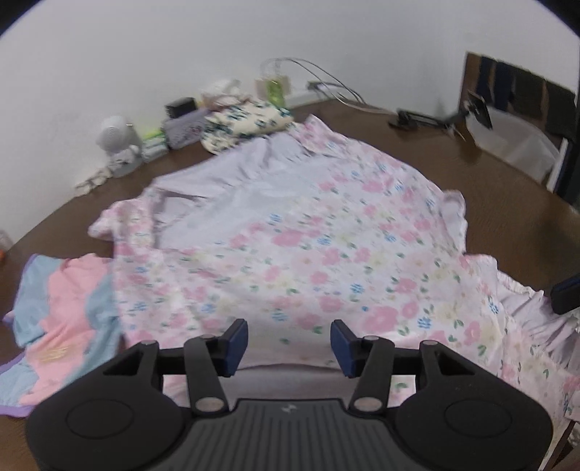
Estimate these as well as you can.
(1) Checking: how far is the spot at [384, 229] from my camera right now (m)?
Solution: Approximately 0.240m.
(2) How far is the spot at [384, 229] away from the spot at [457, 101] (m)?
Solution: Approximately 1.198m.
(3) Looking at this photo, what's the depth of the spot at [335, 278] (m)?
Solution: Approximately 0.209m.
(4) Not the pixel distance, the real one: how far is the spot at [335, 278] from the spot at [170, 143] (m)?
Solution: Approximately 0.483m.
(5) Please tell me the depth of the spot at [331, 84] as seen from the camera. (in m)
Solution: Approximately 0.571m.
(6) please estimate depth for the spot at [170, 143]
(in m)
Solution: Approximately 0.492m.
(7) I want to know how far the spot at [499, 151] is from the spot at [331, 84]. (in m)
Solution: Approximately 0.482m.
